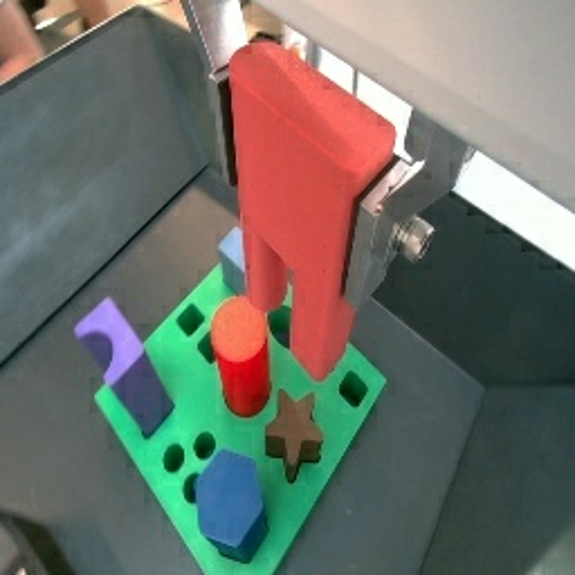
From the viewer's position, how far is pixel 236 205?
0.567 meters

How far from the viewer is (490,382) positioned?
1.416ft

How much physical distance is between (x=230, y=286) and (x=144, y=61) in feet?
1.056

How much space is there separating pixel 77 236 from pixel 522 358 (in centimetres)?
57.9

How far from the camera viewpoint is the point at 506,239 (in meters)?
0.351

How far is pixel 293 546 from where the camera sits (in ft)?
1.191

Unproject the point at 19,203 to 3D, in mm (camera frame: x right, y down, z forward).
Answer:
(-341, -82, 452)

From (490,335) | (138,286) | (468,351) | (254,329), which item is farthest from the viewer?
(138,286)

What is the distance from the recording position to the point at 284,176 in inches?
4.95

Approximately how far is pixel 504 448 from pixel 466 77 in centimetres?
40.5

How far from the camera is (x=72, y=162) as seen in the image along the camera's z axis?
1.600 ft

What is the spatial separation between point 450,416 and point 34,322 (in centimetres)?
54.0

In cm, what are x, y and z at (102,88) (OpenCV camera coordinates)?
(-26.2, -21.9, 50.9)

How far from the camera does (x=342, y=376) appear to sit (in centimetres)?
39.1

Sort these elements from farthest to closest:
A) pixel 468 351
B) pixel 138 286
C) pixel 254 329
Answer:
1. pixel 138 286
2. pixel 468 351
3. pixel 254 329

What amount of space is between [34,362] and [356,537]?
423 mm

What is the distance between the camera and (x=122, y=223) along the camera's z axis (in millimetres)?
524

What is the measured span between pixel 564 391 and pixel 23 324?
645 millimetres

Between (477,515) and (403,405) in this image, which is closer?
(477,515)

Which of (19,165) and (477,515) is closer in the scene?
(477,515)

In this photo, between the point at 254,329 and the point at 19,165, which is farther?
the point at 19,165

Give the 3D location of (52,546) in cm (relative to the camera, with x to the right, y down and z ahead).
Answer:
(-22.8, 19.5, 34.7)

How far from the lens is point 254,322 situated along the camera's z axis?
0.305 m
